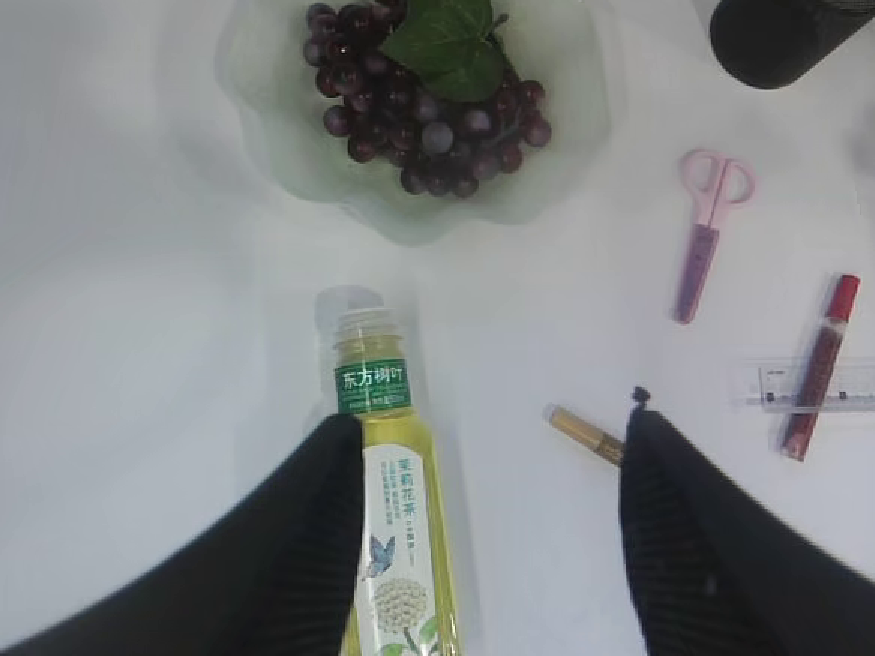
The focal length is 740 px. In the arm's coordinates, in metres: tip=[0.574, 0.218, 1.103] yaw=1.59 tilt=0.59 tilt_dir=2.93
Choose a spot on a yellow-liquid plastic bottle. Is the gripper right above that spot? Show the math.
Yellow-liquid plastic bottle: pixel (401, 617)
Spot straight below the gripper: (406, 435)
Offset right in the picture ≈ -0.001 m
Offset up in the picture ≈ -0.088 m
Picture right, in the arm's axes = (cos(yaw), sin(yaw)) = (cos(1.59), sin(1.59)) = (-0.019, 1.000)
Picture up, in the arm's axes = (-sin(yaw), cos(yaw)) = (-1.000, -0.019)
Move = offset right · picture right + offset up · picture up = -0.001 · (-0.019, 1.000) + (-0.088) · (-1.000, -0.019) = (0.088, 0.001) m
Goal = tip + move = (0.574, 0.218) + (0.088, 0.001) = (0.662, 0.219) m
Length of the move = √(0.088² + 0.001²) = 0.088 m
Lined up (within 0.02 m)? 0.088 ≥ 0.02, so no
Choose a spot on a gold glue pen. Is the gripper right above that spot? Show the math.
Gold glue pen: pixel (562, 419)
Spot straight below the gripper: (406, 435)
Offset right in the picture ≈ 0.098 m
Offset up in the picture ≈ 0.009 m
Picture right, in the arm's axes = (cos(yaw), sin(yaw)) = (cos(1.59), sin(1.59)) = (-0.019, 1.000)
Picture up, in the arm's axes = (-sin(yaw), cos(yaw)) = (-1.000, -0.019)
Move = offset right · picture right + offset up · picture up = 0.098 · (-0.019, 1.000) + 0.009 · (-1.000, -0.019) = (-0.011, 0.098) m
Goal = tip + move = (0.574, 0.218) + (-0.011, 0.098) = (0.563, 0.316) m
Length of the move = √((-0.011)² + 0.098²) = 0.099 m
Lined up (within 0.02 m)? 0.099 ≥ 0.02, so no
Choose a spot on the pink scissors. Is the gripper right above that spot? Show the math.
Pink scissors: pixel (715, 194)
Spot straight below the gripper: (406, 435)
Offset right in the picture ≈ 0.210 m
Offset up in the picture ≈ 0.162 m
Picture right, in the arm's axes = (cos(yaw), sin(yaw)) = (cos(1.59), sin(1.59)) = (-0.019, 1.000)
Picture up, in the arm's axes = (-sin(yaw), cos(yaw)) = (-1.000, -0.019)
Move = offset right · picture right + offset up · picture up = 0.210 · (-0.019, 1.000) + 0.162 · (-1.000, -0.019) = (-0.166, 0.207) m
Goal = tip + move = (0.574, 0.218) + (-0.166, 0.207) = (0.408, 0.425) m
Length of the move = √((-0.166)² + 0.207²) = 0.265 m
Lined up (within 0.02 m)? 0.265 ≥ 0.02, so no
